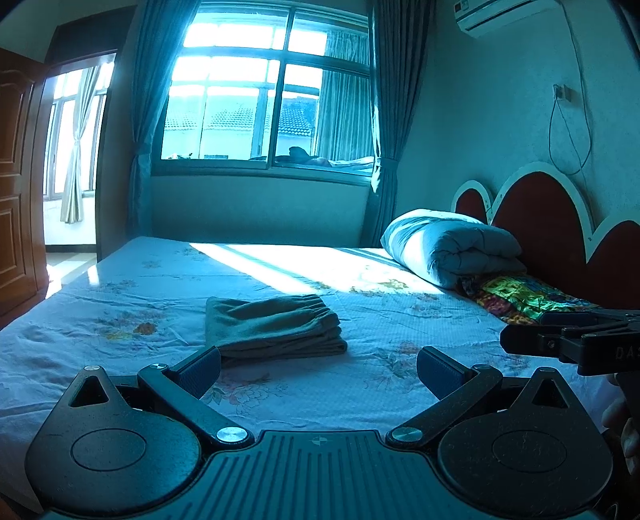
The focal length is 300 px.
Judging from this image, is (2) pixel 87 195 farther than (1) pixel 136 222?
Yes

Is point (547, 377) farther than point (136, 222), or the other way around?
point (136, 222)

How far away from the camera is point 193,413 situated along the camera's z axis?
2.72 inches

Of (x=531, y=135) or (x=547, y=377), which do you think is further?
(x=531, y=135)

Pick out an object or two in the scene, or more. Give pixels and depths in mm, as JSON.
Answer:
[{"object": "bed", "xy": [120, 304], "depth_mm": 700}, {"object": "grey-green pants", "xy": [271, 325], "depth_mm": 638}, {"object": "colourful pillow", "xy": [519, 296], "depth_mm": 894}, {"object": "rolled duvet", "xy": [451, 249], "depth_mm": 1111}, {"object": "red headboard", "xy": [551, 224], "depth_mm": 1058}]

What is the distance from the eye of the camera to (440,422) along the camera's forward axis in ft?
0.22

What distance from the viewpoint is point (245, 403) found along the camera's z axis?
1.425 feet

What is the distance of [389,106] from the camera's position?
187.2 centimetres

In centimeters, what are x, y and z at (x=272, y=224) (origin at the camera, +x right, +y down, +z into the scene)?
(-32.2, -36.4, 199.7)

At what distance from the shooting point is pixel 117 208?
5.429ft

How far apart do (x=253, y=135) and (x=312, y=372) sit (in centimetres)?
197.6

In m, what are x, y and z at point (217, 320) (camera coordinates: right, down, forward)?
(-0.227, 0.093, 0.633)

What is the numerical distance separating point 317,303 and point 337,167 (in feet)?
5.75

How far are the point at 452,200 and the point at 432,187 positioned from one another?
250mm

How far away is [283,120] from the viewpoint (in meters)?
2.12

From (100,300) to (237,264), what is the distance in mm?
591

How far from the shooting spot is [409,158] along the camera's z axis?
204.1 cm

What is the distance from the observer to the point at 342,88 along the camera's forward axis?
2.11 meters
